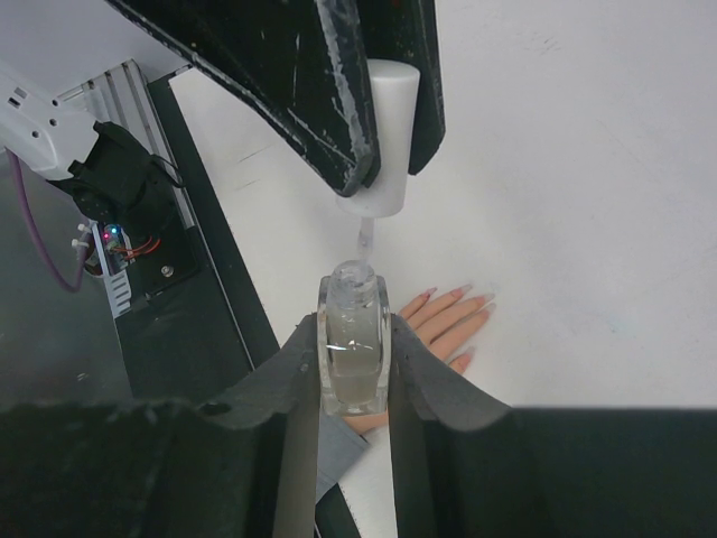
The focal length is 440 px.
Prompt: Checking: how far is the white cylindrical cap at x=394, y=79 from my camera right now?
Response: The white cylindrical cap at x=394, y=79 lies at roughly 3 inches from the camera.

Prompt: What is the distance between the camera and the small bottle at x=354, y=314?
Response: The small bottle at x=354, y=314 lies at roughly 5 inches from the camera.

